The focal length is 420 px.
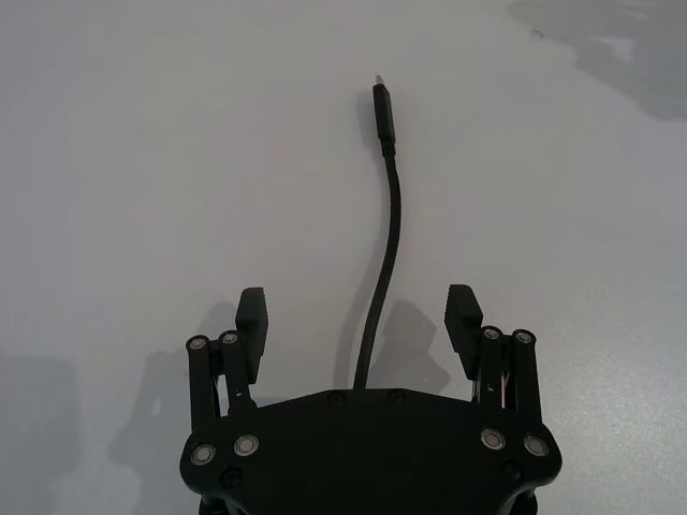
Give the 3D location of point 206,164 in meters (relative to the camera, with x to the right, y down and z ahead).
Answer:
(-0.069, -0.048, 0.213)

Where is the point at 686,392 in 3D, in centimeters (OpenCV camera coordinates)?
(14.9, 5.8, 18.2)

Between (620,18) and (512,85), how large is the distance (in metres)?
0.093

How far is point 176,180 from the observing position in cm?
20.9

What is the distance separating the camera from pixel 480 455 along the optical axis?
0.094 meters

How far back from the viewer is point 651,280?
199 mm

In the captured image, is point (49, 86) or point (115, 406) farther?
point (49, 86)

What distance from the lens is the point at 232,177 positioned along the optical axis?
21.1cm

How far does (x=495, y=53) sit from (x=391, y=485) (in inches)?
9.54

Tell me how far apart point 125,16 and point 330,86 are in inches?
5.18

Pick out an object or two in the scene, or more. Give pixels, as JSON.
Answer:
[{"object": "cord", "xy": [394, 236]}]

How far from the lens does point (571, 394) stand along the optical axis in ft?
0.587

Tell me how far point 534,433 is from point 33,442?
180 mm

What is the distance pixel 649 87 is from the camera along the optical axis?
0.239 metres

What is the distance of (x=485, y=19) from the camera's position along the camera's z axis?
253 mm

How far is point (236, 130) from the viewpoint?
220 mm

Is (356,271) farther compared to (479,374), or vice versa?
(356,271)

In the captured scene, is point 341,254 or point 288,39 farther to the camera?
point 288,39
